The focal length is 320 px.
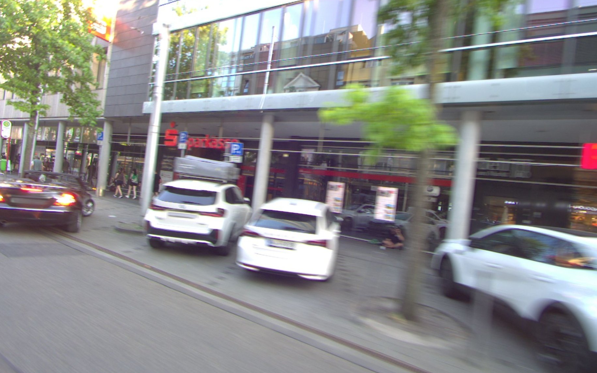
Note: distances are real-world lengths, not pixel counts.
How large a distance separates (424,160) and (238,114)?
848 cm

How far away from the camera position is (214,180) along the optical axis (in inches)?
305

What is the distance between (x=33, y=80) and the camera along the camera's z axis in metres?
12.0

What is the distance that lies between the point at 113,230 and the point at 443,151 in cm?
858

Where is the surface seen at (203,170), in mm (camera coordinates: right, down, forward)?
(-2229, -362, 7522)

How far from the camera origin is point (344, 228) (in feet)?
42.1

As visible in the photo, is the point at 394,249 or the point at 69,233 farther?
the point at 394,249

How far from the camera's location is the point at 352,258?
28.6 feet

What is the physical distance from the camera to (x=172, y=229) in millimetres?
6588

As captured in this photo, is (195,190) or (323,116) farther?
(195,190)

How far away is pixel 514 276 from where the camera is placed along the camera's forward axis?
177 inches

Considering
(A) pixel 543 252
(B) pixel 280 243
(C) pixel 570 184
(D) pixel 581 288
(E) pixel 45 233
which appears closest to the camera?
(D) pixel 581 288

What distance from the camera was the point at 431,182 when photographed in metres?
4.82

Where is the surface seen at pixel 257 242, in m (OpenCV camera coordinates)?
(-0.72, 0.94, 5.58)

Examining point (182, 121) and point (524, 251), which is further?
point (182, 121)

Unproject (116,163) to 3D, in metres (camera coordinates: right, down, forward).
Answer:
(-12.61, -1.53, 22.23)

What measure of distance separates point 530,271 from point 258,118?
984 centimetres

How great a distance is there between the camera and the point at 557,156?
382 inches

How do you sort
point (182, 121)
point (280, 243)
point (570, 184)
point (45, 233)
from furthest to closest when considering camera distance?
1. point (182, 121)
2. point (570, 184)
3. point (45, 233)
4. point (280, 243)

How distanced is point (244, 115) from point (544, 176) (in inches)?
389

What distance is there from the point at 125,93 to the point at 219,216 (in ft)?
39.5

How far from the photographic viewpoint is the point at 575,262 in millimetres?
3824

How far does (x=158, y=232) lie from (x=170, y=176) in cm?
1272
